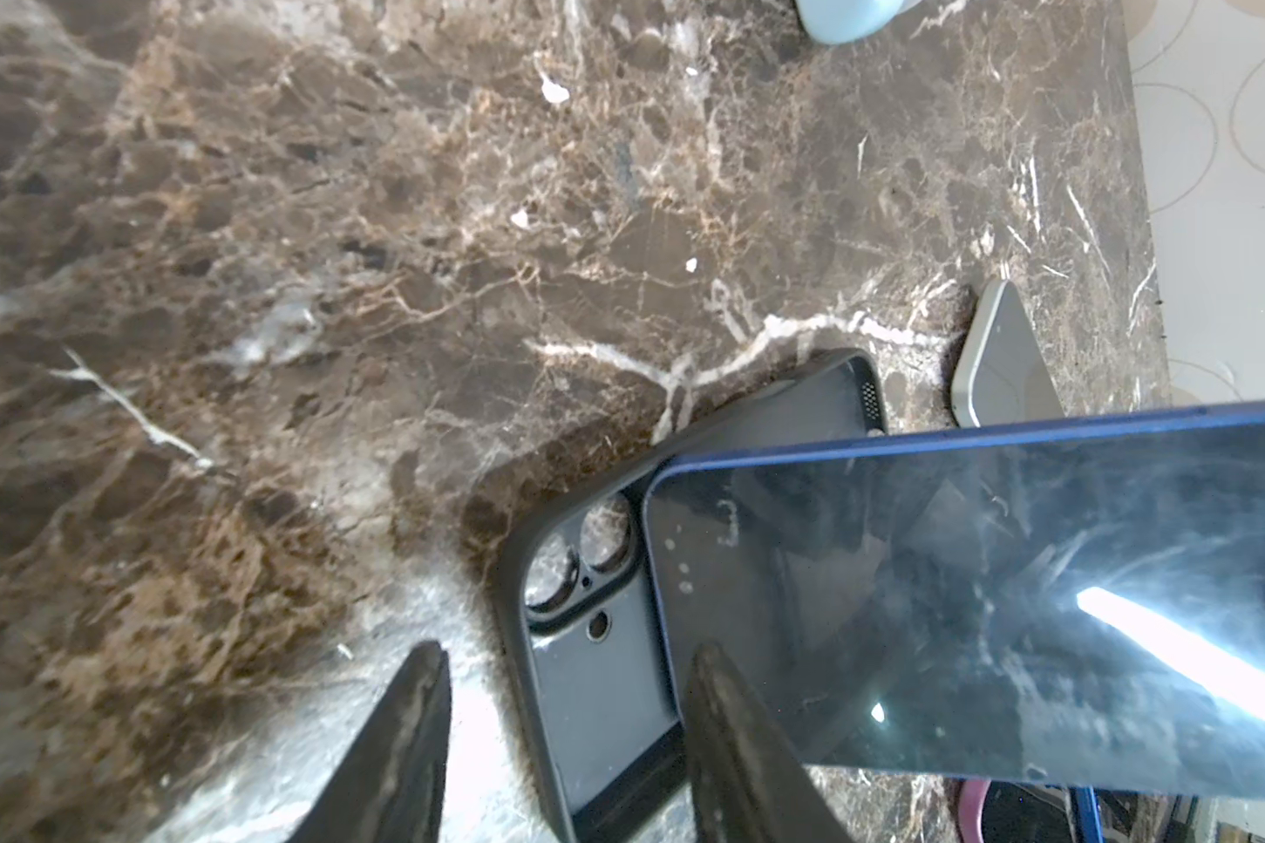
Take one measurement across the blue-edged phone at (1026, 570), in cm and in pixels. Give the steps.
True span ≈ 7.0 cm
Edge pixels: (1026, 424), (1026, 781)
Span in pixels = 781 - 424 = 357 px
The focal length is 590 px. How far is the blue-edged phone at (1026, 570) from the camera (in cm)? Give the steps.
Depth = focal length · true span / span in pixels = 590 · 7.0 / 357 = 11.6 cm
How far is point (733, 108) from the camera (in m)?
0.176
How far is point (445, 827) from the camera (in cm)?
11.6
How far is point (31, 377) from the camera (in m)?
0.085
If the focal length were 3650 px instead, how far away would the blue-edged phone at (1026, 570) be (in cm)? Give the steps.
Depth = focal length · true span / span in pixels = 3650 · 7.0 / 357 = 71.6 cm
